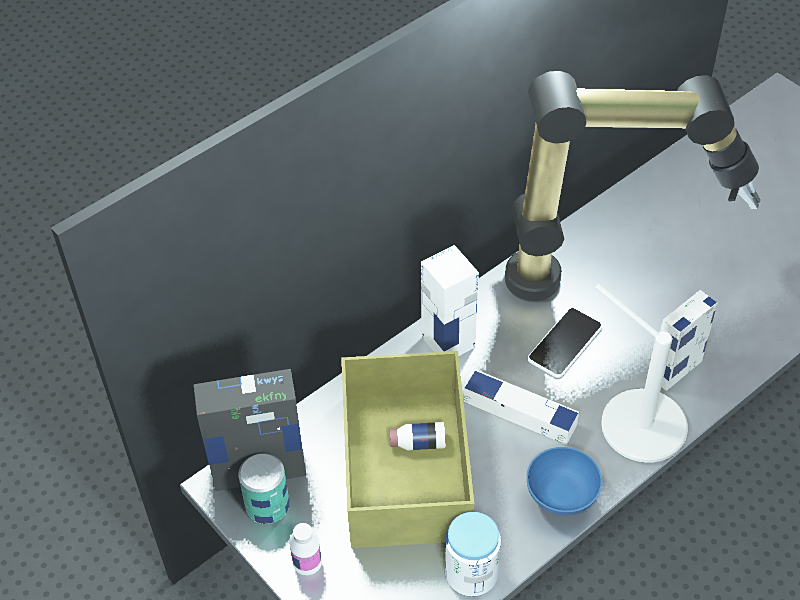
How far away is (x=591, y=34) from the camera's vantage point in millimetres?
2594

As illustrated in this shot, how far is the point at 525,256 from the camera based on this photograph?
2.426 meters

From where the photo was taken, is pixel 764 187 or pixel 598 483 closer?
pixel 598 483

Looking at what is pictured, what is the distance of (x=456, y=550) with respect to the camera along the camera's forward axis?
2.014 metres

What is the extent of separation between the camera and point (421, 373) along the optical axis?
2301 mm

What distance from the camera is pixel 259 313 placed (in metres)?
2.405

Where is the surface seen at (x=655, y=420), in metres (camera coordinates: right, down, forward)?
(0.443, 0.209, 2.295)

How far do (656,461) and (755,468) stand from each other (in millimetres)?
789

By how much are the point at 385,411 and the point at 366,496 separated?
174mm

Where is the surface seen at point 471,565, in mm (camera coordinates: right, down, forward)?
(109, 406, 2022)

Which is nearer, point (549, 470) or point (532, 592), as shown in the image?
point (549, 470)

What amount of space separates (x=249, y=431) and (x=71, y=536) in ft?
3.093

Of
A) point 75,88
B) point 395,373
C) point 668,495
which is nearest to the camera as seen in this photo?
point 395,373

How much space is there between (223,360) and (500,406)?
518 mm

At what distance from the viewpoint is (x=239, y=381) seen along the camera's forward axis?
2.097 meters

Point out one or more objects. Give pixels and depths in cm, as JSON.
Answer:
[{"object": "jar", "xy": [472, 554], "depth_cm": 200.8}, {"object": "box", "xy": [249, 424], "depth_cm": 210.5}]

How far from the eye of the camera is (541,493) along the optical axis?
2.217 metres

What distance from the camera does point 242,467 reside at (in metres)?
2.139
